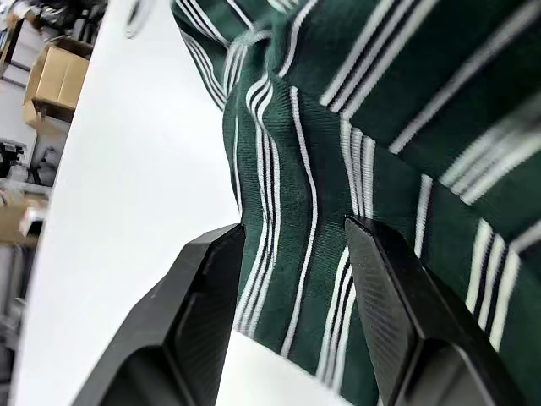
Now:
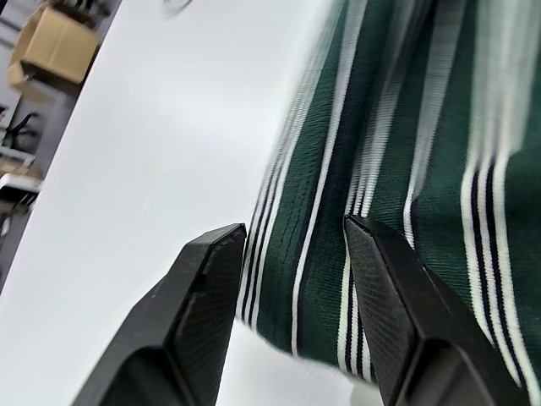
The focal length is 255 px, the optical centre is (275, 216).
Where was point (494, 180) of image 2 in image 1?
moved
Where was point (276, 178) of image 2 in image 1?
moved
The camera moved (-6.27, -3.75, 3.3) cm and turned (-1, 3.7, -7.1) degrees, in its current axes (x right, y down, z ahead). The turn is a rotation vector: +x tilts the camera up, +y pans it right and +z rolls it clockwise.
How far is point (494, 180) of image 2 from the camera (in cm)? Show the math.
In image 1: it moved, so can't triangulate
Estimated depth ≈ 7.8 cm
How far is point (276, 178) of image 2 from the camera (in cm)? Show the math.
In image 1: it moved, so can't triangulate
Estimated depth ≈ 11.0 cm
